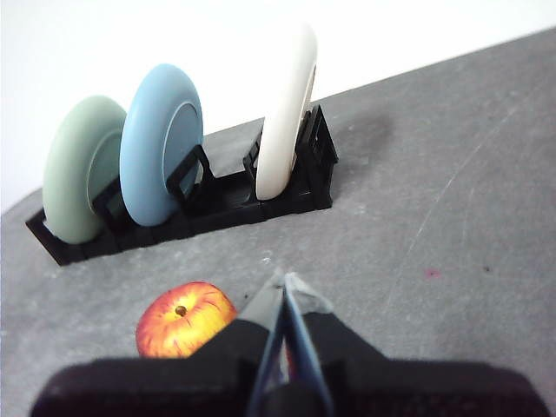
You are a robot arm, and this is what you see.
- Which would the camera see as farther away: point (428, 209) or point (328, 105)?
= point (328, 105)
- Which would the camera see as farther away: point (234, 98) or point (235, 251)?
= point (234, 98)
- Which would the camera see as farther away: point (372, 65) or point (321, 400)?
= point (372, 65)
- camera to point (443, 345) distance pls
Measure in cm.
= 24.4
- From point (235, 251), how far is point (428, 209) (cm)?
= 20.0
